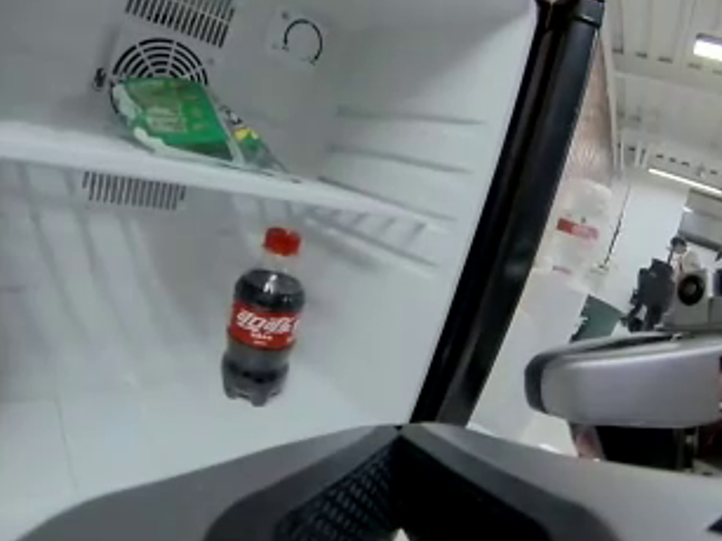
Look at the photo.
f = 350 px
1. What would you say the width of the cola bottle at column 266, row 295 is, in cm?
That'd be about 4.9cm.
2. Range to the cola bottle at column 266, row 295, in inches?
Its depth is about 10.5in.
